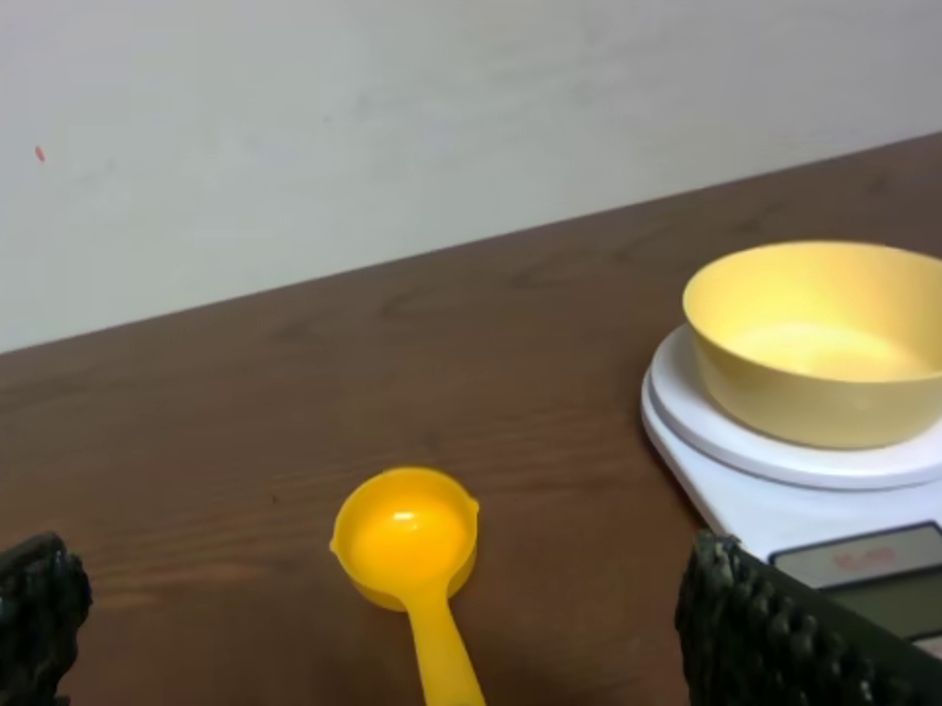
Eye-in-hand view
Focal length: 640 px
the pale yellow bowl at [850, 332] depth along approach from the gripper tips (centimeters) = 21.5
jaw tip to the white scale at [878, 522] distance (centimeters) = 25.2
the yellow scoop at [407, 522] distance from fingertips (centimeters) = 21.9
L/R of the pale yellow bowl w.r.t. gripper = right
